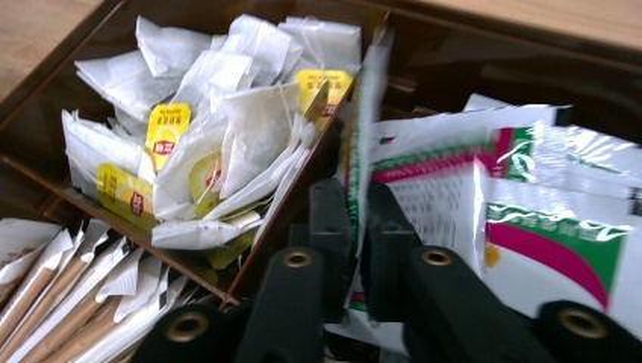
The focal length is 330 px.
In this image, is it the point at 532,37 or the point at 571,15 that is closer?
the point at 532,37

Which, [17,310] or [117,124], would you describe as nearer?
[17,310]

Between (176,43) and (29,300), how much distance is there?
0.428ft

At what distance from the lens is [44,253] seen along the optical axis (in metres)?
0.14

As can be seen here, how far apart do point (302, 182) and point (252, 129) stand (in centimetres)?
3.2

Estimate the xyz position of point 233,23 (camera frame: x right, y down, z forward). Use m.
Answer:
(-0.043, -0.078, 0.161)

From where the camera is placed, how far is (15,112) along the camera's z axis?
0.14 m

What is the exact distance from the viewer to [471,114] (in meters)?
0.13

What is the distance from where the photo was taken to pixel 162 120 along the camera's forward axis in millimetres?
143

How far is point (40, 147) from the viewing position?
147 mm

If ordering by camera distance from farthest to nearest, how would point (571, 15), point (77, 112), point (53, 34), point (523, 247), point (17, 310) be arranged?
point (53, 34)
point (571, 15)
point (77, 112)
point (17, 310)
point (523, 247)

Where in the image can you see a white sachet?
(368, 114)

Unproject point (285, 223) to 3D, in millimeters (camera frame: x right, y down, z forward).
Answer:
(-12, 14, 113)

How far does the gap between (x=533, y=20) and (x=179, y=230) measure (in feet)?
0.73

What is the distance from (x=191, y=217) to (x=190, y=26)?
115 mm

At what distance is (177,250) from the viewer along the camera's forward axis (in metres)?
0.12

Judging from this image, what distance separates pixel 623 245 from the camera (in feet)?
0.30

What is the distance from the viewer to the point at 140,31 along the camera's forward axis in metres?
0.16
